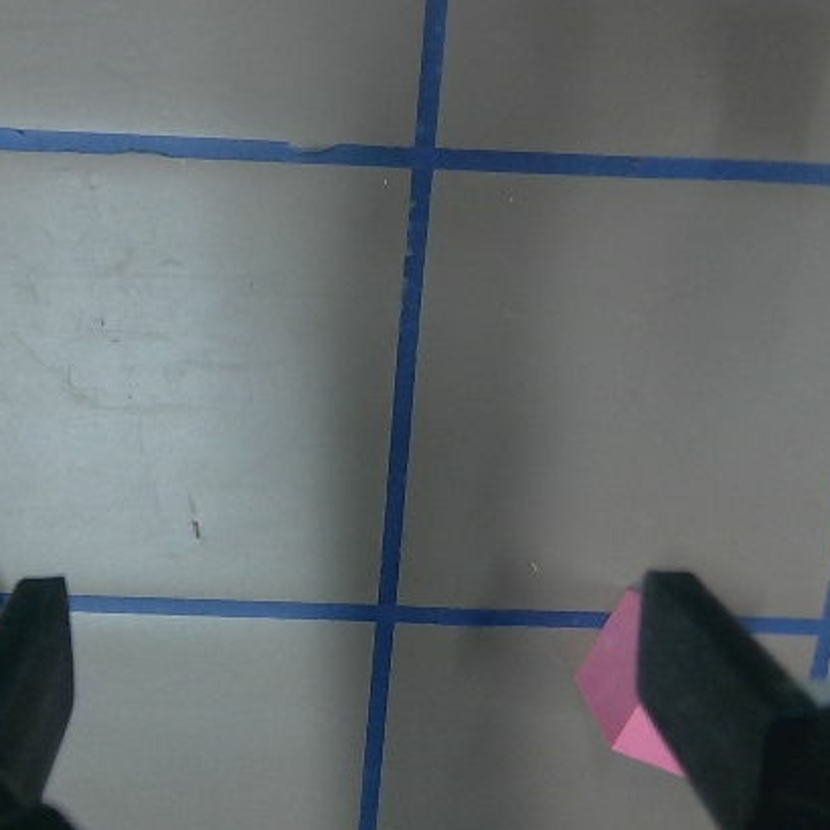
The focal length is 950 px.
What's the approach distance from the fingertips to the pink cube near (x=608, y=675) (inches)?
11.9

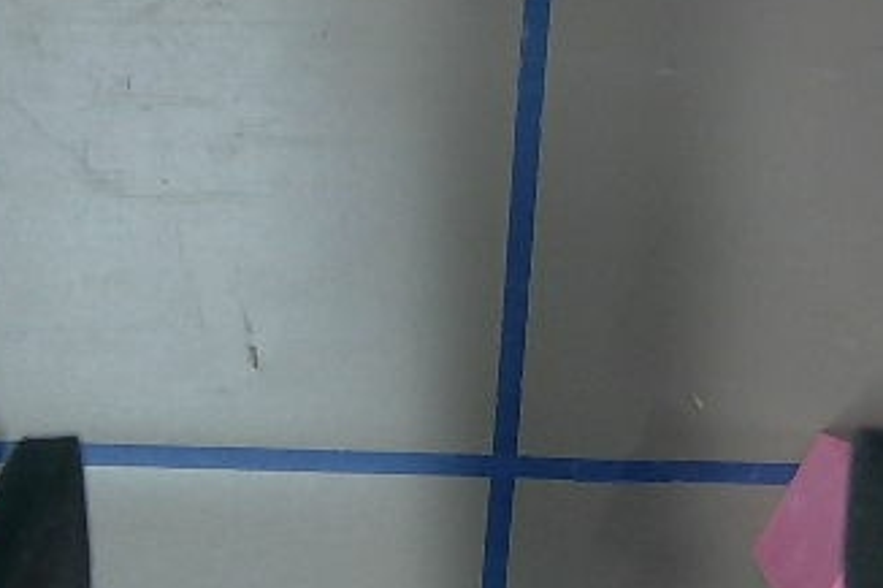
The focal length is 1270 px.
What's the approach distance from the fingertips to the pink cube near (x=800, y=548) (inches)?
12.1

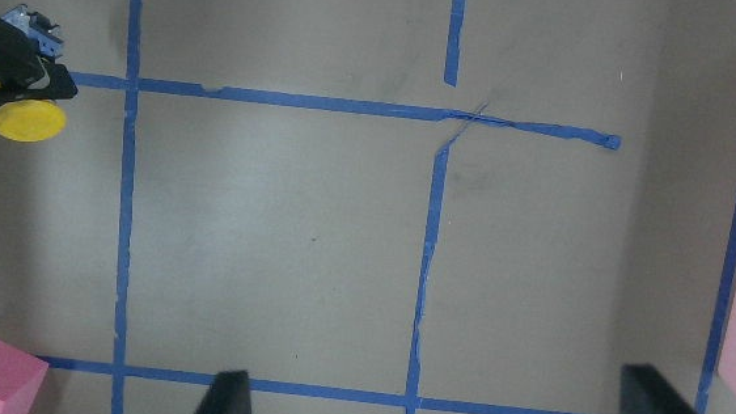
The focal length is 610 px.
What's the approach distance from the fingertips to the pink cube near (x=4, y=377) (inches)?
11.4

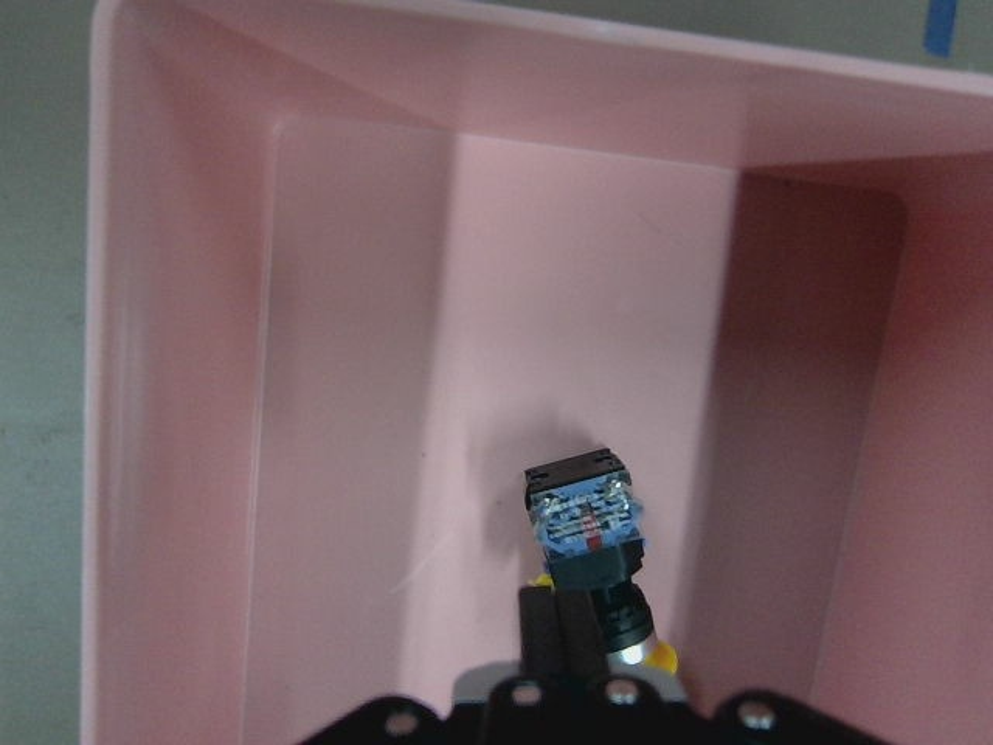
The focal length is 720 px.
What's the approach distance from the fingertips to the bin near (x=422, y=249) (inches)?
3.7

